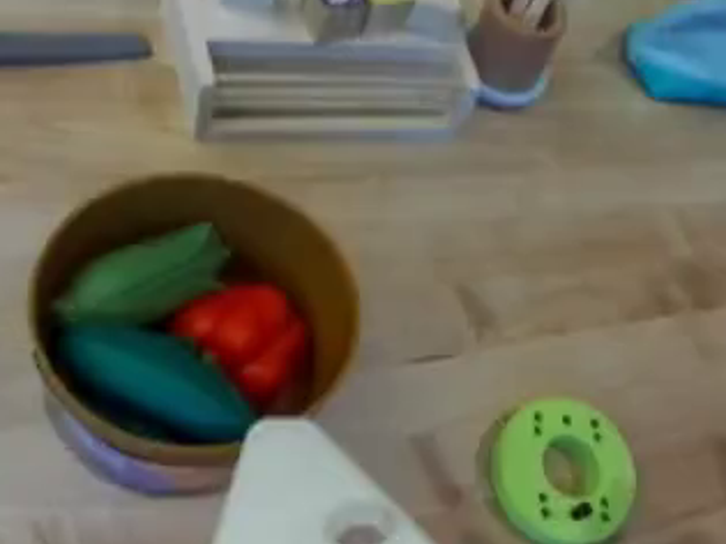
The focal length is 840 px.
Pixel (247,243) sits 439 mm from the camera.
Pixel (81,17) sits 563 mm from the camera.
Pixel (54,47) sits 537 mm from the camera.
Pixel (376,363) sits 493 mm from the camera.
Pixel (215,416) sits 352 mm from the camera.
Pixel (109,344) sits 357 mm from the camera.
